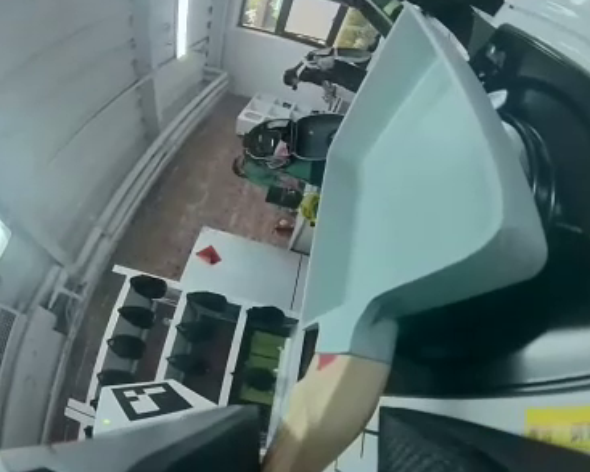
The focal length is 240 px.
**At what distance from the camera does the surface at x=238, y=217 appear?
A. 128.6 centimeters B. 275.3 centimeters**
B. 275.3 centimeters

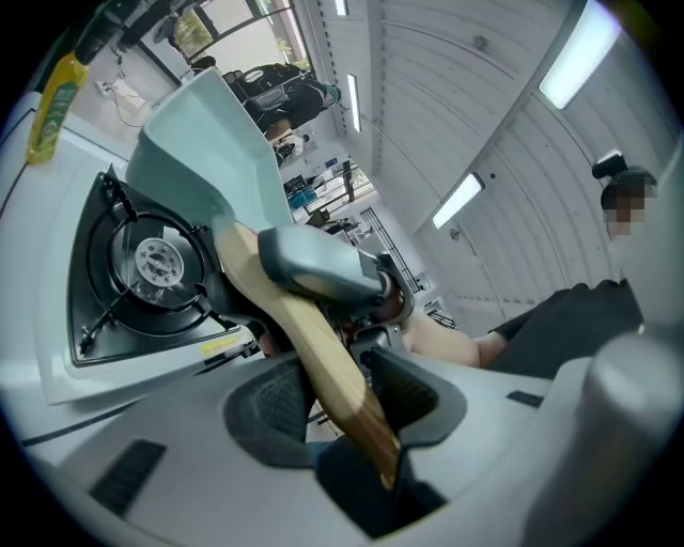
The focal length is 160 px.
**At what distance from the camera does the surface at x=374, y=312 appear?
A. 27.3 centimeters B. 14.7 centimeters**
B. 14.7 centimeters

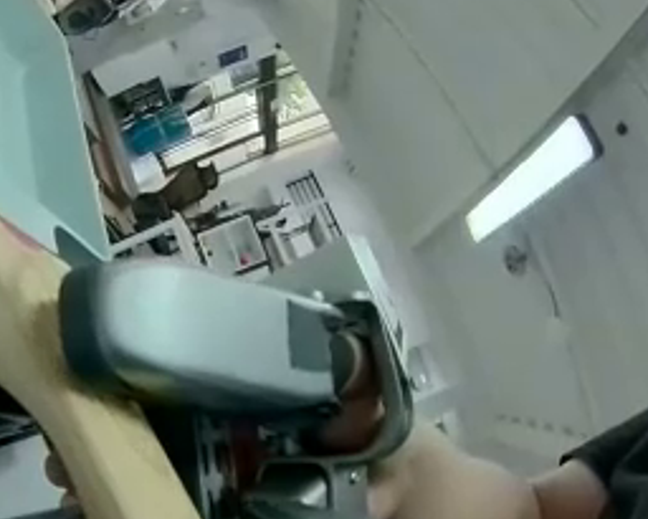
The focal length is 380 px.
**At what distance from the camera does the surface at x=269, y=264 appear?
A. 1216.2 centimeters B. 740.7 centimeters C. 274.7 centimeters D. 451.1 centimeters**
C. 274.7 centimeters

